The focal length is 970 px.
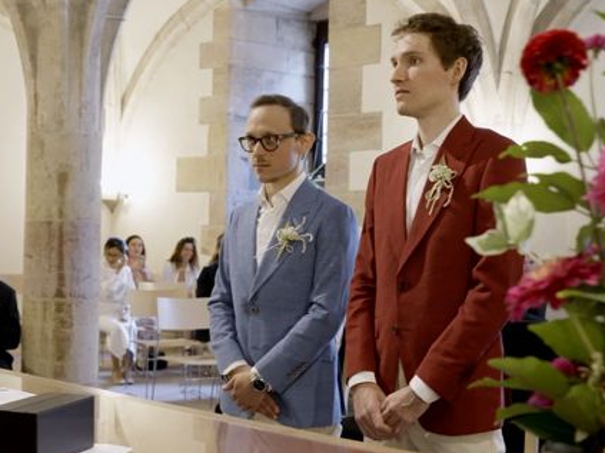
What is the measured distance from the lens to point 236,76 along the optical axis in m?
11.8

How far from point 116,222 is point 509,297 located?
41.4ft

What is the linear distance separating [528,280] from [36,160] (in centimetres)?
603

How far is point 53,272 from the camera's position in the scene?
6542mm

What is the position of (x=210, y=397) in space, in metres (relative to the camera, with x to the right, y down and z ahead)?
(-0.75, 1.41, 7.94)

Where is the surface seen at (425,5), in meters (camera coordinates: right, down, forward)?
(1.24, -2.24, 9.80)

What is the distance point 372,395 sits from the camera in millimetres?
2082

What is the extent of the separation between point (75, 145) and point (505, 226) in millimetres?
5910

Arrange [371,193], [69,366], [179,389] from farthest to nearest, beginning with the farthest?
[179,389]
[69,366]
[371,193]

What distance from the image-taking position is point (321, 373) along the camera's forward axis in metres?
2.49

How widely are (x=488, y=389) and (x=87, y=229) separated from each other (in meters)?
4.91

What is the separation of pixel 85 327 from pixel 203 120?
5.82 meters

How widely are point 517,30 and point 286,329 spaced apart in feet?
23.4

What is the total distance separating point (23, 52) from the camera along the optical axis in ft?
21.9

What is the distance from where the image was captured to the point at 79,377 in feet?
21.8

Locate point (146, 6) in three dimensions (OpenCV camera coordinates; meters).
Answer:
(-1.92, -2.71, 11.95)

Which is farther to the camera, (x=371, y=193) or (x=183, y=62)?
(x=183, y=62)

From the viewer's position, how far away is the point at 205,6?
38.4 feet

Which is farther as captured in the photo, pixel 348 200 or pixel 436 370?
pixel 348 200

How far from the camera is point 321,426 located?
2485mm

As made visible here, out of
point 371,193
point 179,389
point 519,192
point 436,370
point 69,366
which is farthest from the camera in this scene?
point 179,389

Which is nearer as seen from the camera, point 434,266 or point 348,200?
point 434,266

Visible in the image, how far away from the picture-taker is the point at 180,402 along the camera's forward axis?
767 cm
